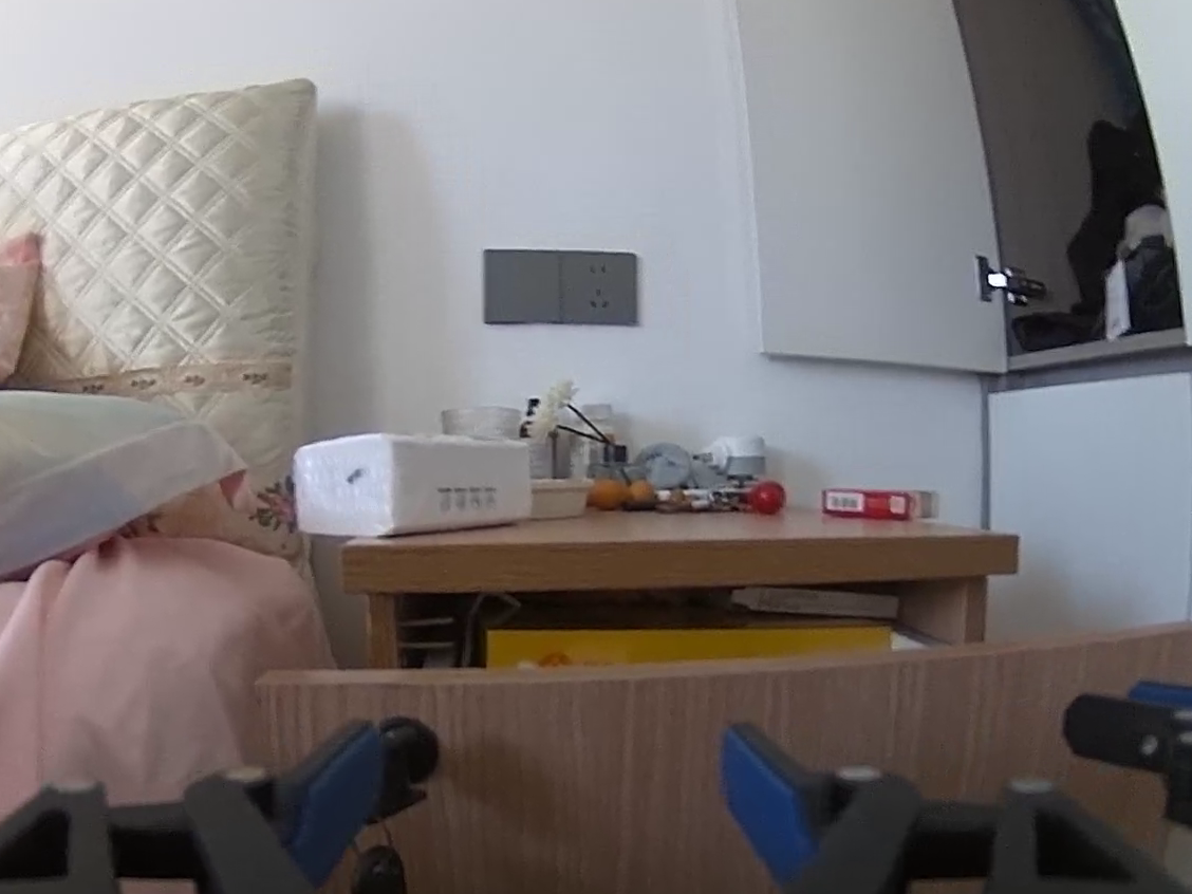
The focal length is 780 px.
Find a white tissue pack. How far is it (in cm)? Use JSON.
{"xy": [368, 483], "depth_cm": 43.5}
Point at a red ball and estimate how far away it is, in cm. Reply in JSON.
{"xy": [767, 497], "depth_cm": 65.0}
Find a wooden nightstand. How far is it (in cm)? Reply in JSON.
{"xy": [937, 569], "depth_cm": 42.0}
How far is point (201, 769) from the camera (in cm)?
33.6
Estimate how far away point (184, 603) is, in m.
0.42
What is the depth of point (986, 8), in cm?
81.1
